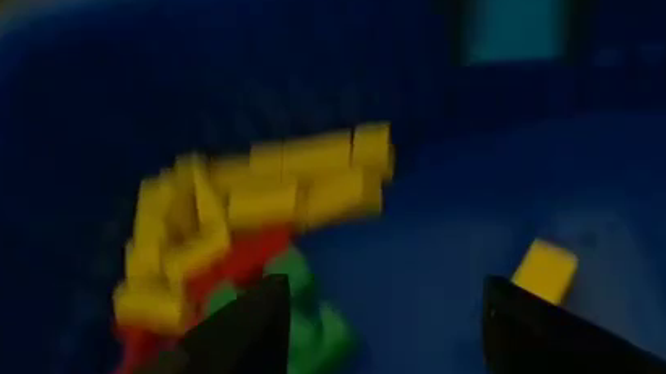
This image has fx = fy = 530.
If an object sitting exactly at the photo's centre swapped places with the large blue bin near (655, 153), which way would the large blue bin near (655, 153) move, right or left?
left
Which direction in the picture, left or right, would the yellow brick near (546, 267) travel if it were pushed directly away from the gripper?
right
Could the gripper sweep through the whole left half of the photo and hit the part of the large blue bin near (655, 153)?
no
